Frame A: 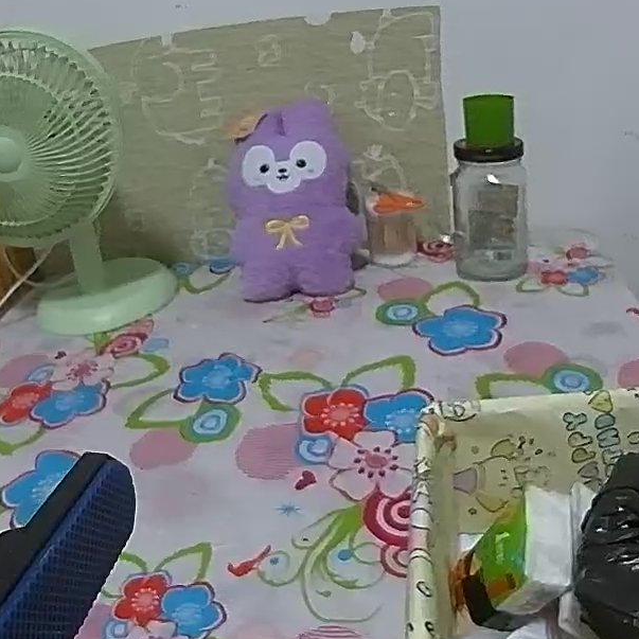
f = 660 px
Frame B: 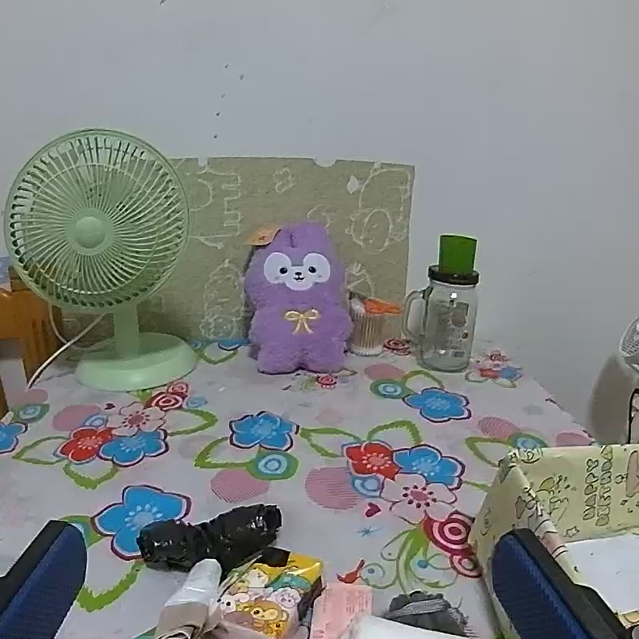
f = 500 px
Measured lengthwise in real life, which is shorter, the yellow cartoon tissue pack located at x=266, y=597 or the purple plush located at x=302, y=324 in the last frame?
the yellow cartoon tissue pack
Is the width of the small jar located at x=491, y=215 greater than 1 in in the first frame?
yes
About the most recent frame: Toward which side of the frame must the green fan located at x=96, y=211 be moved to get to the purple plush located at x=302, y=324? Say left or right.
right
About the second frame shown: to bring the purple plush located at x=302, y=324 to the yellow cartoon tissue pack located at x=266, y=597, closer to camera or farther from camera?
closer
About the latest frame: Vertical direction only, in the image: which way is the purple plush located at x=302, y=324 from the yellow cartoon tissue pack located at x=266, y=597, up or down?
up
